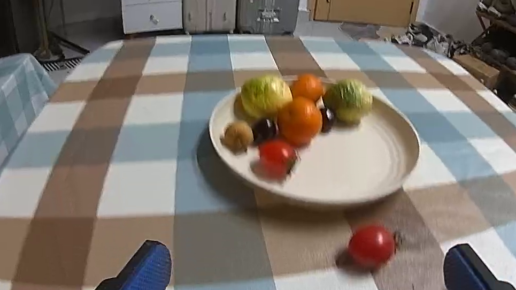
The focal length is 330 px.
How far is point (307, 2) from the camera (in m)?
2.230
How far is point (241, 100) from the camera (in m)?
0.328
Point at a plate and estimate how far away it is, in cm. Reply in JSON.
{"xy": [358, 164], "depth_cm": 30.6}
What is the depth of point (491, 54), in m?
1.535
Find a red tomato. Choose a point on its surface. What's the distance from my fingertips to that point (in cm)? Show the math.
Where the fingertips would meet: at (306, 233), depth ≈ 13.1 cm
Red tomato: at (373, 244), depth ≈ 20.7 cm
Ahead = object depth - fingertip depth = 20.7 - 13.1 = 7.6 cm
Right of the fingertips ≈ 4.4 cm
Down from the fingertips ≈ 2.8 cm
Straight-line distance = √(ahead² + right² + down²) = √(7.6² + 4.4² + 2.8²) = 9.2 cm
